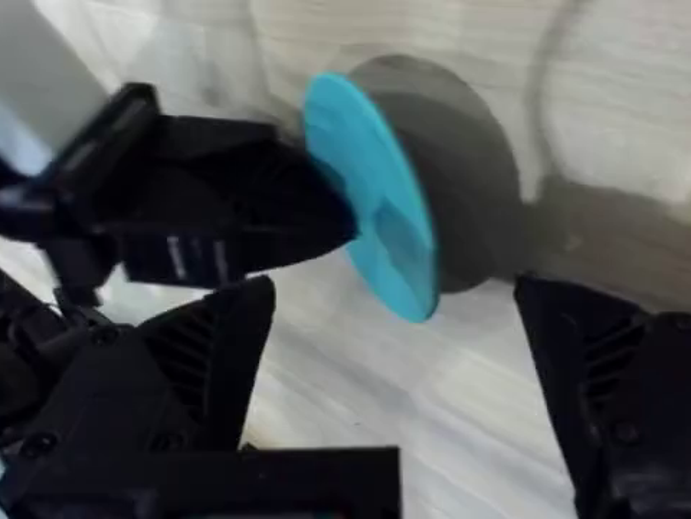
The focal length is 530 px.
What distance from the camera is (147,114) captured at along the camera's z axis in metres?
0.26

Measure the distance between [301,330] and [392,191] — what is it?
0.18 m

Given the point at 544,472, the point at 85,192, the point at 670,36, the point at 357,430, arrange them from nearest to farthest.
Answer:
1. the point at 670,36
2. the point at 85,192
3. the point at 544,472
4. the point at 357,430

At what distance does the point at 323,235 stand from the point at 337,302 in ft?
0.26

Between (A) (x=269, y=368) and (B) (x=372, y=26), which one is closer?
(B) (x=372, y=26)

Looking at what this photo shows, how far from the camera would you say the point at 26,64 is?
0.23 metres

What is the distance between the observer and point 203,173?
253 mm

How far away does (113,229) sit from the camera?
0.735ft

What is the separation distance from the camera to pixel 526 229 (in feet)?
0.70

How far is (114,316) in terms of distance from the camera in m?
0.59

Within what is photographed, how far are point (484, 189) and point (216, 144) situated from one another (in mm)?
132

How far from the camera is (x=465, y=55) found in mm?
200

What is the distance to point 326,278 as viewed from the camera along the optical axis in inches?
12.49

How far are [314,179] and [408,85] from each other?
6.9cm

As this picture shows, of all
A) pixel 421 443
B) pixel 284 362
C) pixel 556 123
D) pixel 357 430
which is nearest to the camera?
pixel 556 123

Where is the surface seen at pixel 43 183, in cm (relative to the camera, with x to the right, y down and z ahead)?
(-11.8, -3.0, 21.8)

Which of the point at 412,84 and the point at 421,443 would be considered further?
the point at 421,443

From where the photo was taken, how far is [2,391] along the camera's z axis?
52.5 centimetres

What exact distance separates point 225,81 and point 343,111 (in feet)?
0.40

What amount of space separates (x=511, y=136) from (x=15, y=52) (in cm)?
20.0

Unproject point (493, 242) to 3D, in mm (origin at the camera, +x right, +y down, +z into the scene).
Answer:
(65, -7, 227)

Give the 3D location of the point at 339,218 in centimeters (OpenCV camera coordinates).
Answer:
(-0.3, -2.0, 25.6)
